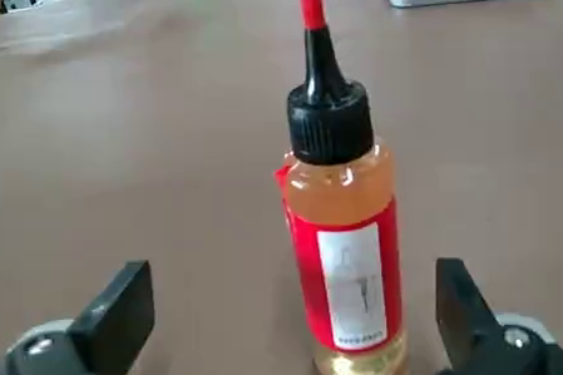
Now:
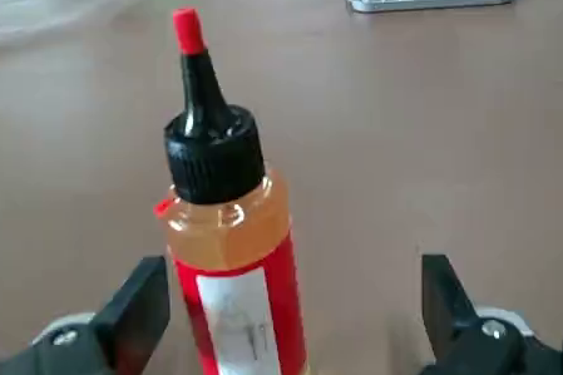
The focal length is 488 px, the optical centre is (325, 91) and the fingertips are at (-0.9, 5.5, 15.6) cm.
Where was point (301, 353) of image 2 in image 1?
[399, 310]
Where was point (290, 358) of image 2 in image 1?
[392, 312]
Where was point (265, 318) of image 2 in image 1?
[376, 271]
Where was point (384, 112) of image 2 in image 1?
[434, 100]
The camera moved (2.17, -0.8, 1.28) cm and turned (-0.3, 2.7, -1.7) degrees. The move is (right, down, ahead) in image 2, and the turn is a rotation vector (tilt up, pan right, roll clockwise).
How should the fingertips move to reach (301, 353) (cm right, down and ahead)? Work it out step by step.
Same point in image 1: (399, 310)
Lens distortion: small
With the camera's turn undone = (399, 310) rotated by (0.3, -2.7, 1.7) degrees = (369, 307)
Parallax in x = 369 − 301 = 68 px
Pixels from centre = 369 − 325 = 44 px
Depth = (focal length × move right − pixels from centre × move ahead) / parallax = (488 × 2.17 − 44 × 1.28) / 68 = (1058.96 − 56.32) / 68 = 1002.64 / 68 = 14.7 cm
Right of the camera = (x − centre x) × depth / focal length = (301 − 325) × 14.7 / 488 = -0.7 cm
Down from the camera = (y − centre y) × depth / focal length = (353 − 91) × 14.7 / 488 = 7.9 cm
Offset = (right, down, depth) − fingertips = (-0.7, 7.9, 14.7) − (-0.9, 5.5, 15.6) = (0.2, 2.4, -0.9) cm
Between the fingers? no
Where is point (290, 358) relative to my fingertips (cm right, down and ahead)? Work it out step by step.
Same point in image 1: (392, 312)
Lens distortion: small
With the camera's turn undone = (392, 312) rotated by (0.3, -2.7, 1.7) degrees = (362, 309)
Parallax in x = 362 − 290 = 72 px
Pixels from centre = 362 − 325 = 37 px
Depth = (focal length × move right − pixels from centre × move ahead) / parallax = (488 × 2.17 − 37 × 1.28) / 72 = (1058.96 − 47.36) / 72 = 1011.6 / 72 = 14.1 cm
Right of the camera = (x − centre x) × depth / focal length = (290 − 325) × 14.1 / 488 = -1.0 cm
Down from the camera = (y − centre y) × depth / focal length = (358 − 91) × 14.1 / 488 = 7.7 cm
Offset = (right, down, depth) − fingertips = (-1.0, 7.7, 14.1) − (-0.9, 5.5, 15.6) = (-0.1, 2.2, -1.5) cm
Between the fingers? no
